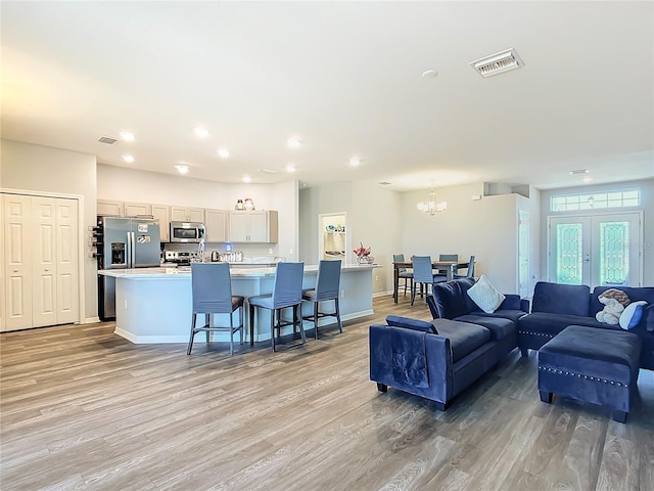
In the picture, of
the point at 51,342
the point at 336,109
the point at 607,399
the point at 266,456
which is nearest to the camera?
the point at 266,456

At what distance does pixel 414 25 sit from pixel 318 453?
2809mm

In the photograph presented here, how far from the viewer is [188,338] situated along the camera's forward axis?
450 centimetres

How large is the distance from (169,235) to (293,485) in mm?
6186

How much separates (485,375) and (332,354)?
5.26ft

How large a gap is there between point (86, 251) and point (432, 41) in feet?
18.9

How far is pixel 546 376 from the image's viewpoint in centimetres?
276

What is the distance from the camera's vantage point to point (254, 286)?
4691 millimetres

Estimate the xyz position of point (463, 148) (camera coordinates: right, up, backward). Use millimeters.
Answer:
(2085, 1476, -5473)

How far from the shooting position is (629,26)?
243 centimetres

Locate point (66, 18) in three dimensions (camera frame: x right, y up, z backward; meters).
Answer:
(-1.71, 1.49, -2.36)

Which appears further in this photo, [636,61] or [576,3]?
[636,61]

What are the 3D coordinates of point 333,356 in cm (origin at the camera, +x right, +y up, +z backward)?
(7, -124, -402)

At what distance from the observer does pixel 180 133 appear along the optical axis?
15.2 ft

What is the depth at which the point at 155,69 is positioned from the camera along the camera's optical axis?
2.99 metres

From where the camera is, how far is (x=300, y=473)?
197cm

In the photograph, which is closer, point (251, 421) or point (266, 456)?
point (266, 456)

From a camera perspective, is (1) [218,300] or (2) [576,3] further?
(1) [218,300]

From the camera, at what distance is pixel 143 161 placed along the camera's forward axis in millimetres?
6168

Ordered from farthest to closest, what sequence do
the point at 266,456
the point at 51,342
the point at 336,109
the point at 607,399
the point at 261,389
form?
the point at 51,342, the point at 336,109, the point at 261,389, the point at 607,399, the point at 266,456

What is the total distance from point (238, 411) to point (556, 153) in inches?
235

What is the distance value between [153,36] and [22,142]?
4.02 metres

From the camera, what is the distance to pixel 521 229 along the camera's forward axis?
8.27 m
